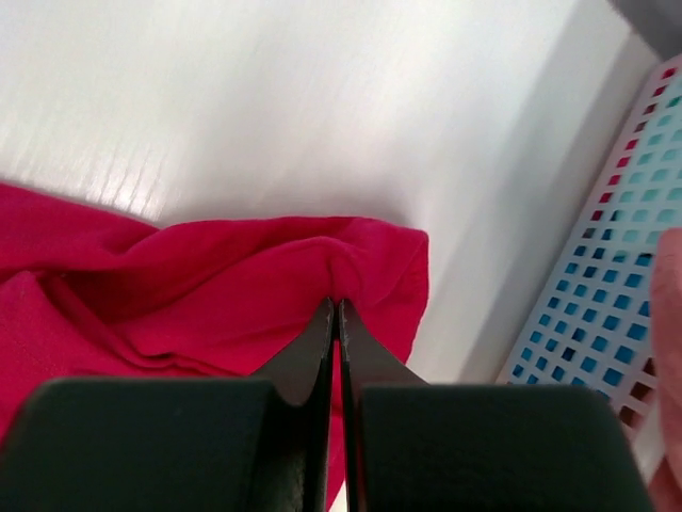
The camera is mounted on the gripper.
The distance from the camera to the point at <175, 77> is 16.0 cm.
From where the picture was taken, the point at <203, 271> is about 16.5 cm away.
The camera depth at the point at <16, 172> is 14.9 cm.
As for the point at <78, 27> and the point at <562, 486>, the farther away is the point at <78, 27>.
The point at <521, 245> sits 23.5 cm from the camera.
